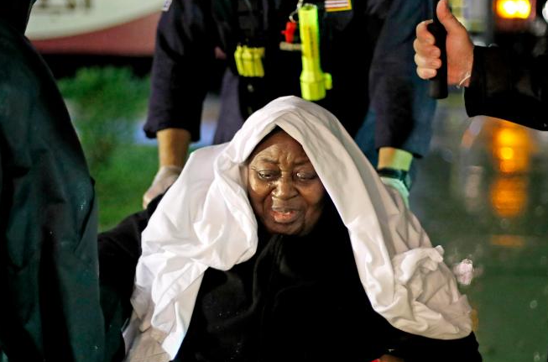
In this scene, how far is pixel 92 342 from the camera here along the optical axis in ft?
15.4

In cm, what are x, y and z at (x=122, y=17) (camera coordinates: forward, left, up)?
(1484, 112, 120)

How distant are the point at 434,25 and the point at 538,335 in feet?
15.8

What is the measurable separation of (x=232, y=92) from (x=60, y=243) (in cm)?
360

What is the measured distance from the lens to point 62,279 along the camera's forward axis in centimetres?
439

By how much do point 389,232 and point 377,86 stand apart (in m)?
1.56

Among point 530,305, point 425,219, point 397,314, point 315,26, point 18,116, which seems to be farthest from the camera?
point 425,219

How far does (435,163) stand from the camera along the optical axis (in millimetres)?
17048

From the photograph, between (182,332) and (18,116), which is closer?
(18,116)

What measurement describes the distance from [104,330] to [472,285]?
628cm

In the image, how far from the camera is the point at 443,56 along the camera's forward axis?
525cm

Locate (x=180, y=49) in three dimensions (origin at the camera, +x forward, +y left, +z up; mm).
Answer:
(7770, 362, 505)

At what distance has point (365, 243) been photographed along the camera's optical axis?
563 cm

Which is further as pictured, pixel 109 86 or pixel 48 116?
pixel 109 86

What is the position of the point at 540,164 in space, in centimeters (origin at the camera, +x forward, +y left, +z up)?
(1706, -226, 14)

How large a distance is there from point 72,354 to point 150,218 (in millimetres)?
1581

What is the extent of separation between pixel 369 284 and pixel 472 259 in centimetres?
654

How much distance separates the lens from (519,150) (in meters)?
18.3

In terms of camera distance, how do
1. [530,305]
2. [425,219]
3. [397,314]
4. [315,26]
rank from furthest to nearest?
[425,219], [530,305], [315,26], [397,314]

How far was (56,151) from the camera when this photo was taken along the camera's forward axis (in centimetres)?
423

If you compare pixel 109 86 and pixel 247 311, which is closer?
pixel 247 311

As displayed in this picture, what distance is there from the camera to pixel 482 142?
19.0 metres

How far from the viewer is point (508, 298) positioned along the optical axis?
10.8 metres
